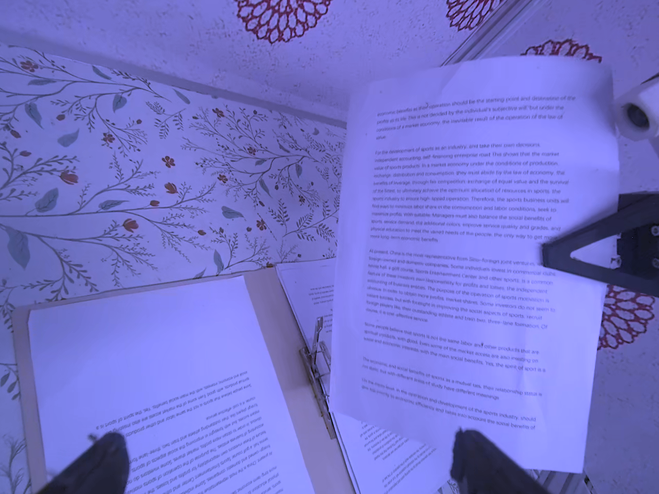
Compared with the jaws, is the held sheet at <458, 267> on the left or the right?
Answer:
right
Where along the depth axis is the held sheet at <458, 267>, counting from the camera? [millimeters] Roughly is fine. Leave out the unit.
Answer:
275
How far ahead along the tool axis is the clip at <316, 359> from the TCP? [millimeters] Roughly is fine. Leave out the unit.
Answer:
264
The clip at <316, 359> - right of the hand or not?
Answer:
yes
